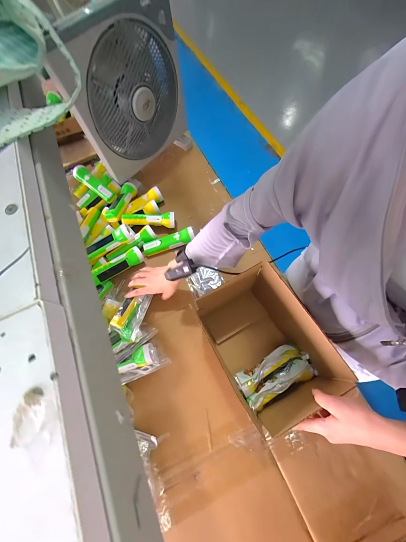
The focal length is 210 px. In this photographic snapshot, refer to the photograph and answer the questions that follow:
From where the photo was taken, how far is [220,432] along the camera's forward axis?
503 millimetres

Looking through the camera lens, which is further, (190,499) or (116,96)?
(116,96)

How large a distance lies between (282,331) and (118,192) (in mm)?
690

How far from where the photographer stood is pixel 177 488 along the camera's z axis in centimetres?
47.3

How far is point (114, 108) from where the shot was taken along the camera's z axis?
615 millimetres

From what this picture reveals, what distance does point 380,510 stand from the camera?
1.439ft

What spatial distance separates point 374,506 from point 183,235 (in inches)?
29.97

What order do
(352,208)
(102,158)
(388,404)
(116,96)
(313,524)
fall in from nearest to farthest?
(352,208) < (313,524) < (388,404) < (116,96) < (102,158)

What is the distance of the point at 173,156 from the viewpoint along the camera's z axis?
84.6cm

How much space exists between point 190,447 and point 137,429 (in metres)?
0.13

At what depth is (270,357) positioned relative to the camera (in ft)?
1.62

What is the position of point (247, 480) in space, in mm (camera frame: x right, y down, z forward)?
(101, 476, 487)

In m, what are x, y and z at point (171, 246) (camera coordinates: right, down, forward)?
(-0.101, -0.077, 0.683)

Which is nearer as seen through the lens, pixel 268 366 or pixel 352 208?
pixel 352 208

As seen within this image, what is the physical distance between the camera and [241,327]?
575 millimetres

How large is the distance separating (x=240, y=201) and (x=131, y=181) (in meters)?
0.57

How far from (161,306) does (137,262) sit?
0.16m

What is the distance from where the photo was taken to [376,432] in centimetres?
29.5

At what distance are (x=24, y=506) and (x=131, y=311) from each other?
510 millimetres

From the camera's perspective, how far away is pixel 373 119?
0.17m

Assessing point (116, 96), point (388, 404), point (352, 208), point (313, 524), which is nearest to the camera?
point (352, 208)

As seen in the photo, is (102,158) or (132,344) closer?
(132,344)

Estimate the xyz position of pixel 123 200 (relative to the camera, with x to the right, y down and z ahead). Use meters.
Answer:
(-0.260, -0.231, 0.701)
